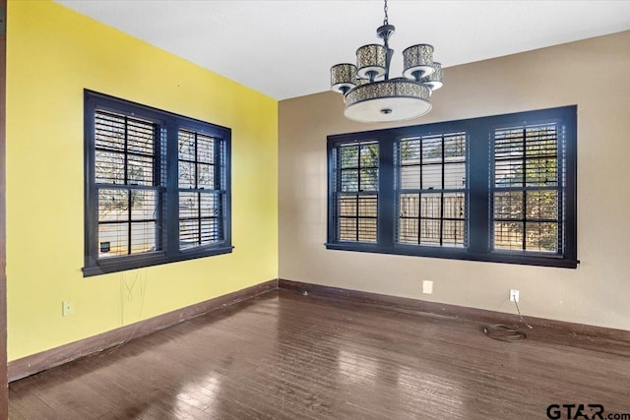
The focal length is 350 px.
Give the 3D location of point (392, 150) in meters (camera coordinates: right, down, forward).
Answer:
(0.98, -0.76, 4.41)

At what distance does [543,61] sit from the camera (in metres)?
3.56

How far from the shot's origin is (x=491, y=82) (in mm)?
3818

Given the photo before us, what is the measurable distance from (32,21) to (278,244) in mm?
3708

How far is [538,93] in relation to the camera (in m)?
3.58

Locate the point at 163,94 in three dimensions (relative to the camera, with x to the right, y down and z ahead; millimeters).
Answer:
(-1585, -1208, 3641)

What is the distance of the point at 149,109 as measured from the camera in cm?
349

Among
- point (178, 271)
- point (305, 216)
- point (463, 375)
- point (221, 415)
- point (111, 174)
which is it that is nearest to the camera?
point (221, 415)

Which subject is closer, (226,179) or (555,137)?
(555,137)

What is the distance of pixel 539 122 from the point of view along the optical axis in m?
3.58

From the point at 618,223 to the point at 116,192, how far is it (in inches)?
185

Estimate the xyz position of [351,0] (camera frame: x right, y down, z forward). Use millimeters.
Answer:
(294, -1668, 2760)

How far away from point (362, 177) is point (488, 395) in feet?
9.69

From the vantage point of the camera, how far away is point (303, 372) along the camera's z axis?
8.68 ft

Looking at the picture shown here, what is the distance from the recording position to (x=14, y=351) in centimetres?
255

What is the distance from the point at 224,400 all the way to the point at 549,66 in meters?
4.22

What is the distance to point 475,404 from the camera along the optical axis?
7.28 feet

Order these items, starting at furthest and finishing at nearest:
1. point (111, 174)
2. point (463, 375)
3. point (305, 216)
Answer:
point (305, 216)
point (111, 174)
point (463, 375)

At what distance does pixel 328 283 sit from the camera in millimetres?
4906

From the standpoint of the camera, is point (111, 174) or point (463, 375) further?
point (111, 174)

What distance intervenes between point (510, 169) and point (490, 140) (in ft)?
1.26

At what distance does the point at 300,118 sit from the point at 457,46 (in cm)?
232

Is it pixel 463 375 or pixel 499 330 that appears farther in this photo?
pixel 499 330
